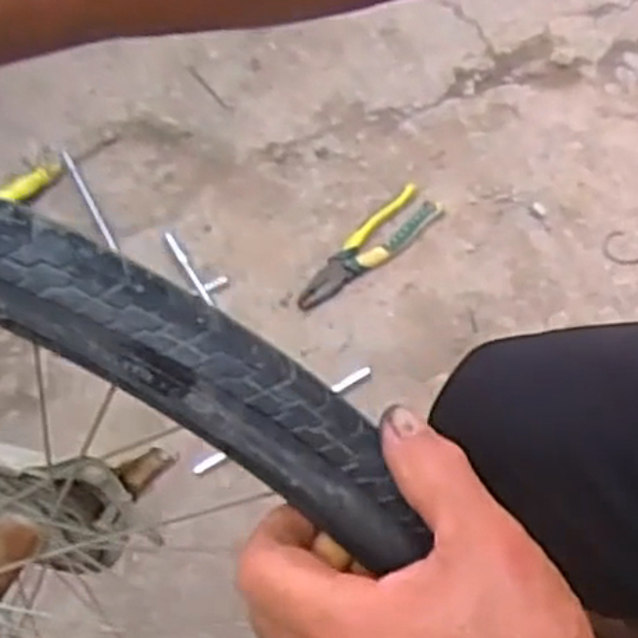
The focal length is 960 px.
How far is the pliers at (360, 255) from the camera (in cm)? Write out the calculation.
Edges: (300, 309), (427, 200)
True span across the line of sight ≈ 18.2 cm
Apparent span = √((427 − 300)² + (309 − 200)²) = 167 px
Depth = focal length × true span ÷ apparent span = 960 × 18.2 ÷ 167 = 104.6 cm
